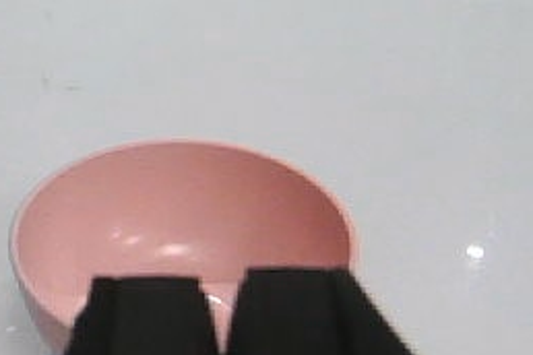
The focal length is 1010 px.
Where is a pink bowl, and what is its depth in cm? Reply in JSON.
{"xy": [166, 221], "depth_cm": 45.3}
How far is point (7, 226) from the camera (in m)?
0.49
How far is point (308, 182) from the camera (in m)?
0.42
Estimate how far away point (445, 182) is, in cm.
53.2
